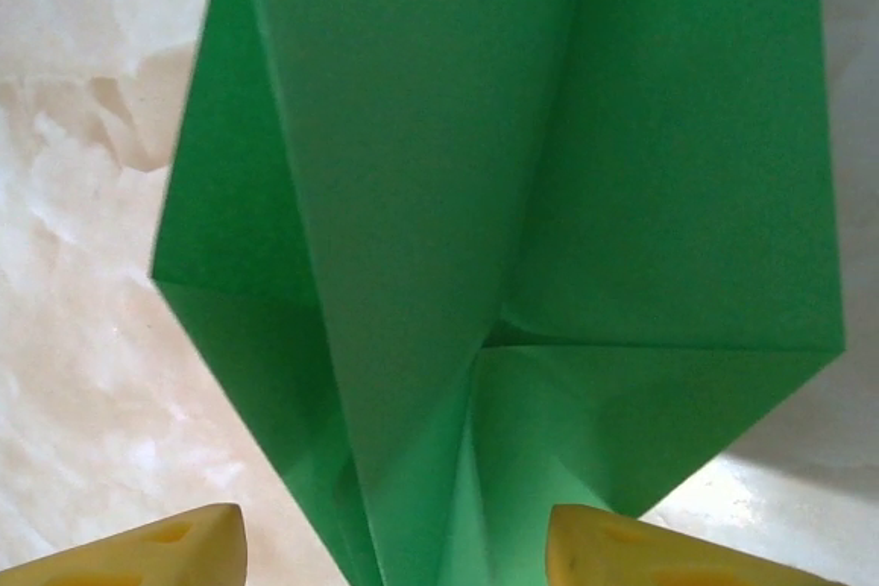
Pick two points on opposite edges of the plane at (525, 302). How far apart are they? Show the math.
Physical size ≈ 9.5 cm
Edge pixels: (170, 302), (841, 302)
Size in pixels = 841 - 170 = 671 px
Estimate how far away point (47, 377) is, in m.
0.18
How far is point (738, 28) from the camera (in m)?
0.08
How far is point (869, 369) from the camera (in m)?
0.09
